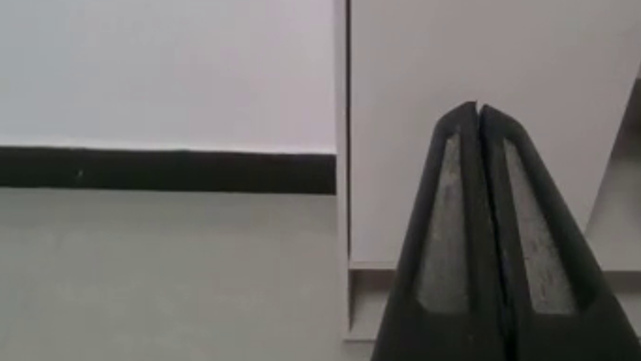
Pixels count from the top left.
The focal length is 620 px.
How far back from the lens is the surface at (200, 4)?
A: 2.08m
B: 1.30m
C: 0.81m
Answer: C
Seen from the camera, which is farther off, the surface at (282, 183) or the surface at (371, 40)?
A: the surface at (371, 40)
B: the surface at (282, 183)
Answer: B
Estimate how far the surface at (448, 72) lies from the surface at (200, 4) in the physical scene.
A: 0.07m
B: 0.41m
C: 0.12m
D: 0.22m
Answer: B
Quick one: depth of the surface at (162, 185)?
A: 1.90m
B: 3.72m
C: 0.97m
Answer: C
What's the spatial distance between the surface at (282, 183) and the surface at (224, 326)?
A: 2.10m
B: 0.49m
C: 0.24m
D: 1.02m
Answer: C
